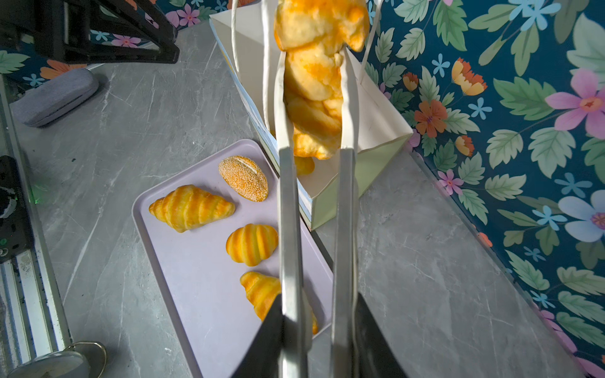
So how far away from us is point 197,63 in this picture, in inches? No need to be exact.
21 in
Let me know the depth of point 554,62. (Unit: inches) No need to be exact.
10 in
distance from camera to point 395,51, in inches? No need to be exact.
17 in
